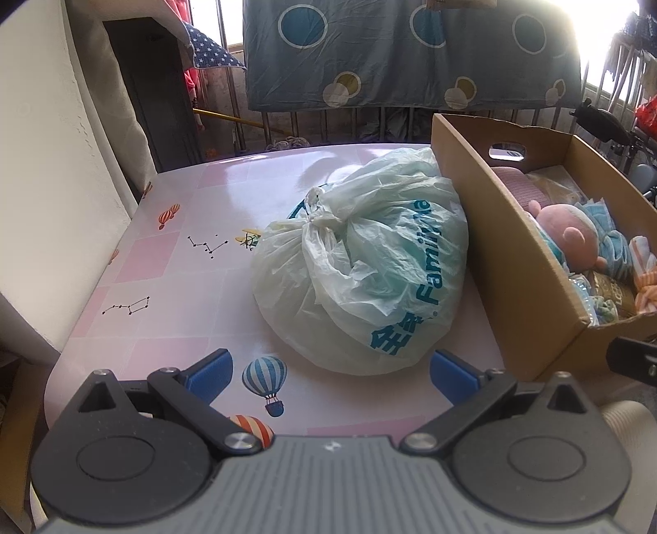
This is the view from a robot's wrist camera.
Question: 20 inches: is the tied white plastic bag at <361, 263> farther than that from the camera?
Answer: No.

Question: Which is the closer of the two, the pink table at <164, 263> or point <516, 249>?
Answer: Point <516, 249>.

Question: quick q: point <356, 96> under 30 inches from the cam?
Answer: No.

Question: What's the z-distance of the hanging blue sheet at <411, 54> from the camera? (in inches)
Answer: 42.4 inches.

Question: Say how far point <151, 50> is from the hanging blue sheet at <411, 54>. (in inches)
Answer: 43.0 inches.

